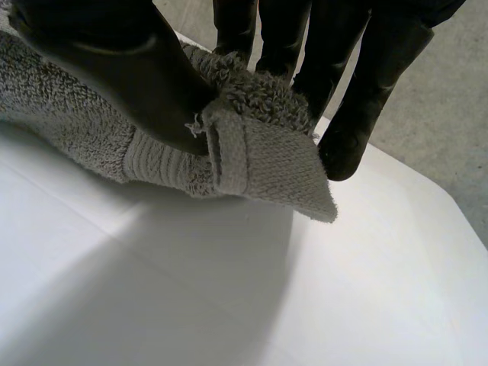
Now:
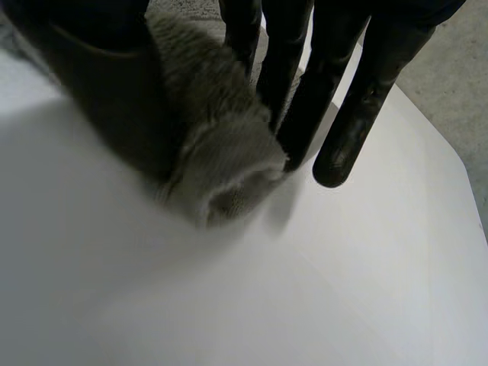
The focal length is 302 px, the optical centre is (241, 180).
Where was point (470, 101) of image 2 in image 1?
[432, 138]
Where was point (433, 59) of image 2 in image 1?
[386, 111]
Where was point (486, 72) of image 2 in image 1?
[434, 111]
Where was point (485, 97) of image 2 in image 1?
[443, 131]
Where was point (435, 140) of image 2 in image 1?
[415, 181]
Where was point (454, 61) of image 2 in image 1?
[404, 108]
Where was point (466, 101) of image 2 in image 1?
[428, 138]
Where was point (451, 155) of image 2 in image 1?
[435, 190]
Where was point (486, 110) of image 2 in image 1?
[449, 143]
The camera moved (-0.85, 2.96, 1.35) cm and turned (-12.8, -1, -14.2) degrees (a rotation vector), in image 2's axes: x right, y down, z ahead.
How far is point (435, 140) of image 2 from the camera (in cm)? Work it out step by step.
Same point in image 1: (415, 181)
Lens distortion: small
Corrected for the turn = (415, 181) rotated by (12.8, 1, 14.2) degrees = (426, 158)
Shift in y = 158 − 140 = 18 px
Pixels from centre = 158 − 180 = -22 px
Depth = (focal length × move down − pixels from centre × move ahead) ÷ shift = (302 × 2.96 − (-22) × 1.35) ÷ 18 = (893.92 − (-29.7)) ÷ 18 = 923.62 ÷ 18 = 51.3 cm
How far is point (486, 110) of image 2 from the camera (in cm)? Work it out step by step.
Same point in image 1: (449, 143)
Lens distortion: small
Corrected for the turn = (449, 143) rotated by (12.8, 1, 14.2) degrees = (476, 128)
Shift in y = 128 − 110 = 18 px
Pixels from centre = 128 − 180 = -52 px
Depth = (focal length × move down − pixels from centre × move ahead) ÷ shift = (302 × 2.96 − (-52) × 1.35) ÷ 18 = (893.92 − (-70.2)) ÷ 18 = 964.12 ÷ 18 = 53.6 cm
